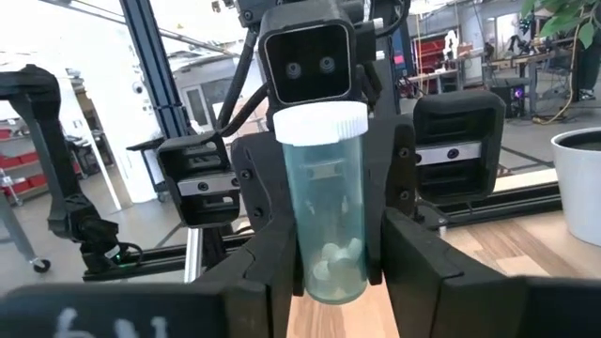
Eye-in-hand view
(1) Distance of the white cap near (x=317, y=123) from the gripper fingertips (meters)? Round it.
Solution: About 0.04 m from the white cap near (x=317, y=123).
